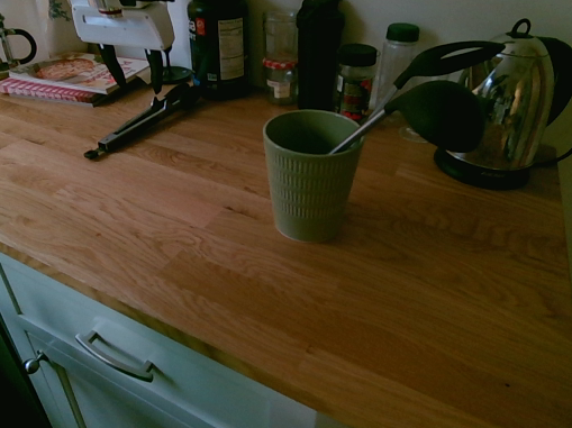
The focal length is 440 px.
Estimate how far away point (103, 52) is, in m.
0.834
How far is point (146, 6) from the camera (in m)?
0.717
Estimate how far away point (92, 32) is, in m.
0.803
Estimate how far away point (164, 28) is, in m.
0.747
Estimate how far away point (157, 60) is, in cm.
81.2
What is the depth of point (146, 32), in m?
0.752
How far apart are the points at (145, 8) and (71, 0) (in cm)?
17.7
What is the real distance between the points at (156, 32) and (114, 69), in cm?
16.2
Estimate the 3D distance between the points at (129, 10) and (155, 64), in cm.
11.1
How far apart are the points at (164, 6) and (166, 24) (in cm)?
3.0
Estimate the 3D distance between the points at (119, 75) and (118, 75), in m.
0.003
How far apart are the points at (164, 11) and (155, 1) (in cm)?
2.2
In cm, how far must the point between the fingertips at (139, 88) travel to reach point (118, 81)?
4.4
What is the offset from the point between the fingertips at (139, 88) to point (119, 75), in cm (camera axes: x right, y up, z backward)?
-3.9, 2.4, 0.2
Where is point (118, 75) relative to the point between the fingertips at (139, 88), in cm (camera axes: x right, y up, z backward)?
-4.1, 2.3, 0.5
